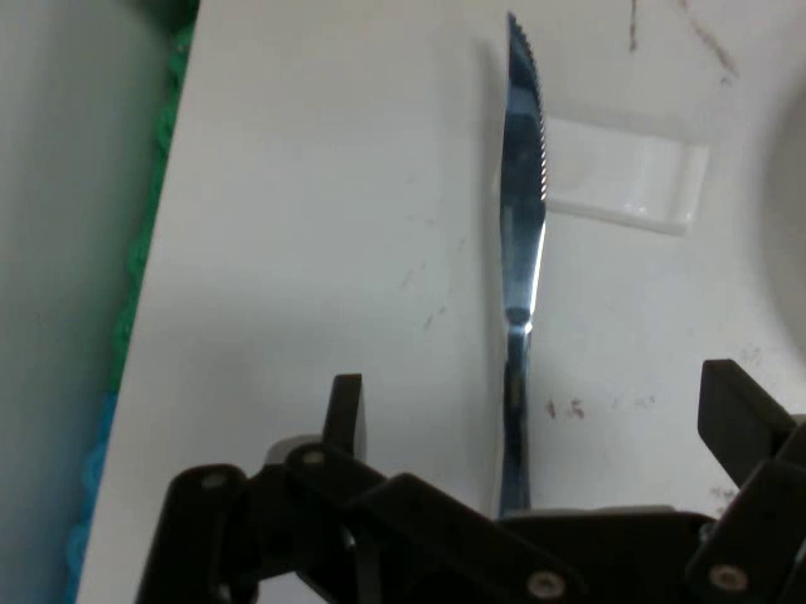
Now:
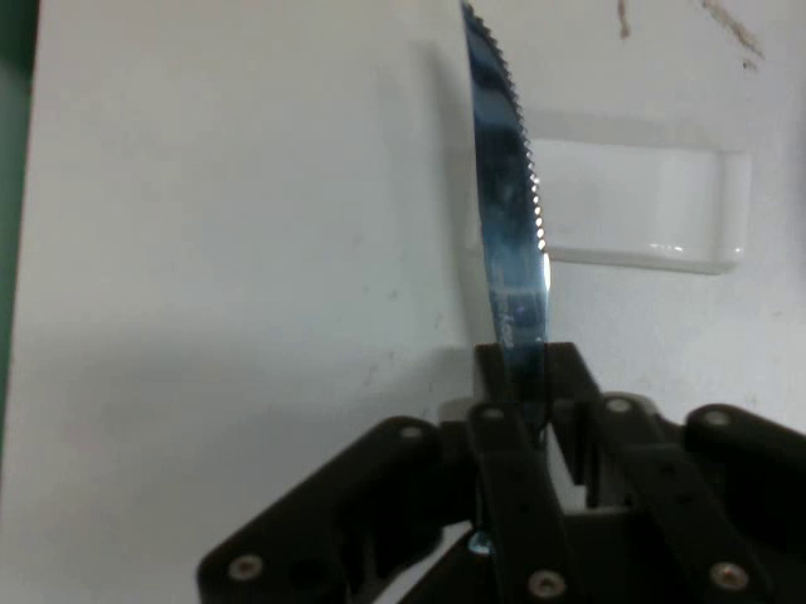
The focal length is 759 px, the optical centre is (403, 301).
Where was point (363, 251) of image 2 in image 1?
[414, 188]
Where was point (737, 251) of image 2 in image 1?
[687, 216]
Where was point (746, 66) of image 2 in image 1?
[723, 81]
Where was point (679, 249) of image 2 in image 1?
[644, 210]
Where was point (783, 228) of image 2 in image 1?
[733, 206]
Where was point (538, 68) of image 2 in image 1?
[564, 67]
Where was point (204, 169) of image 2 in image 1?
[306, 116]
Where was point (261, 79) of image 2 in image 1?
[356, 54]
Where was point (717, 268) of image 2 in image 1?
[673, 229]
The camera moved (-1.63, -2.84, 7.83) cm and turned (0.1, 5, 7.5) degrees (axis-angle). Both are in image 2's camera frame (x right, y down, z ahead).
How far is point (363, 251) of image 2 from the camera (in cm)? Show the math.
Match in image 1: (414, 188)
Lens distortion: small
With the camera's turn undone = (414, 188) rotated by (-0.1, -5, -7.5) degrees = (333, 193)
Shift in y = 193 - 251 = -58 px
Pixels from centre = 193 - 301 = -108 px
Depth = (focal length · move down - pixels from centre · move ahead) / shift = (759 · (-2.84) - (-108) · 7.83) / (-58) = (-2155.56 - (-845.64)) / (-58) = -1309.92 / (-58) = 22.6 cm
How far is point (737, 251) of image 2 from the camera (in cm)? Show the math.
Match in image 1: (687, 216)
Lens distortion: small
With the camera's turn undone = (687, 216) rotated by (-0.1, -5, -7.5) degrees = (601, 189)
Shift in x = 601 - 737 = -136 px
Pixels from centre = 601 - 403 = 198 px
Depth = (focal length · move right - pixels from centre · move ahead) / shift = (759 · (-1.63) - 198 · 7.83) / (-136) = (-1237.17 - 1550.34) / (-136) = -2787.51 / (-136) = 20.5 cm
